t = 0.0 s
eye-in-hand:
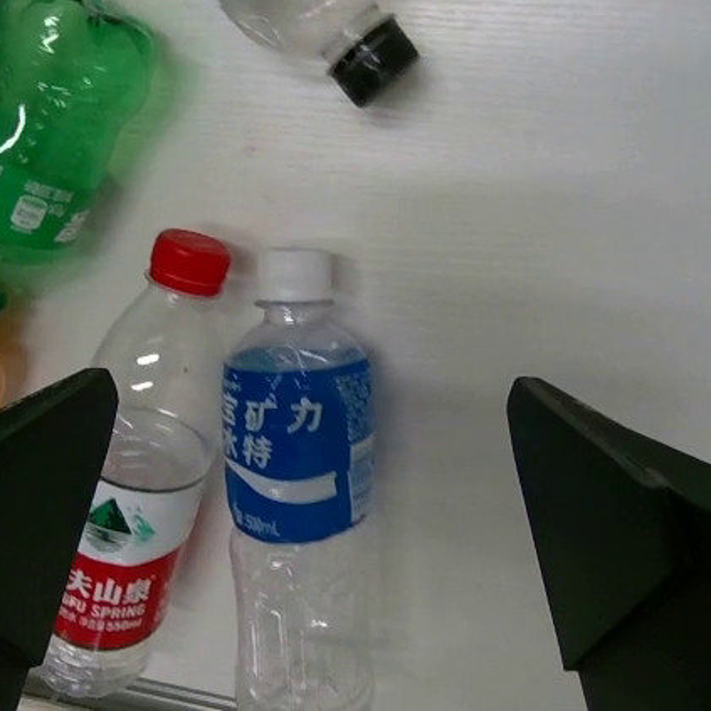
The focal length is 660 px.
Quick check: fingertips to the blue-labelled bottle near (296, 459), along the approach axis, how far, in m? 0.036
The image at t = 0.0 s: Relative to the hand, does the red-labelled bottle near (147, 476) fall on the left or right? left
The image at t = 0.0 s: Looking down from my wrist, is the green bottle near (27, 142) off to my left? Yes.
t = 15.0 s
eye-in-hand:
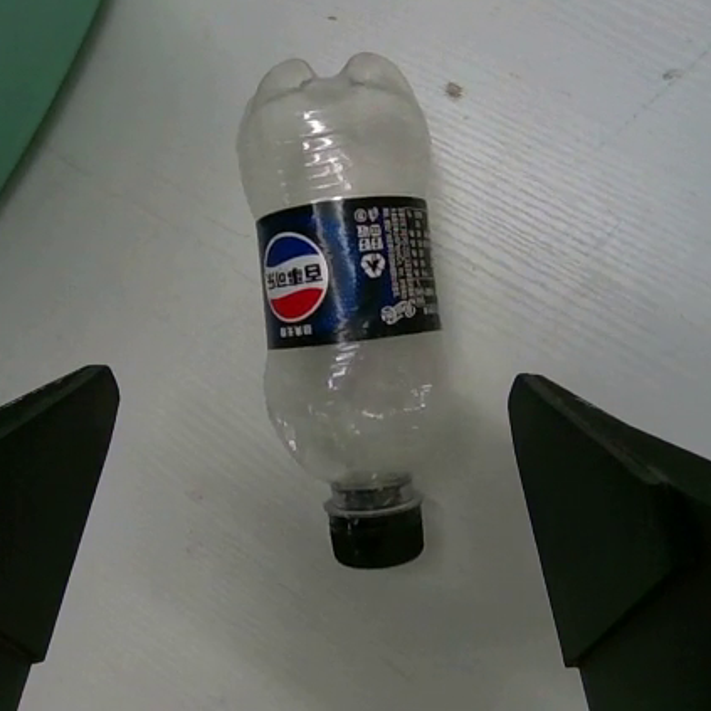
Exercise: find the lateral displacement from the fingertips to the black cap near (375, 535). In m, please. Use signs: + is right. 0.018
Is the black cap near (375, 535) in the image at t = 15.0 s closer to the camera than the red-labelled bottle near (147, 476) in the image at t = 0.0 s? Yes.
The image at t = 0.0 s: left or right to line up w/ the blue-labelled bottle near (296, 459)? left
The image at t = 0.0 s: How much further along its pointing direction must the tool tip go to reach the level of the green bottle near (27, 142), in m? 0.130
